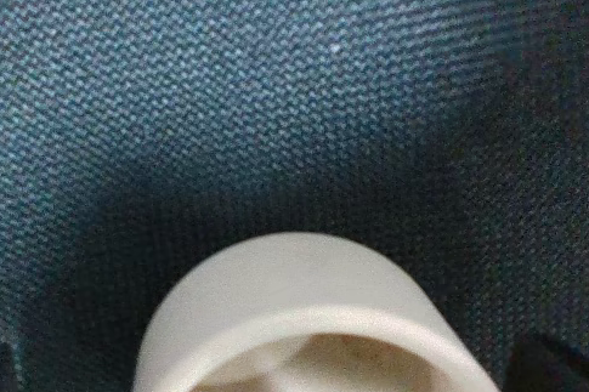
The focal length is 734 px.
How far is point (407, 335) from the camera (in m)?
0.095
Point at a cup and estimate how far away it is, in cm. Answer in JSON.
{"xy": [243, 304], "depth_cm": 10.0}
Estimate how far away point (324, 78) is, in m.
0.125
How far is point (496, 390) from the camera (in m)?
0.098
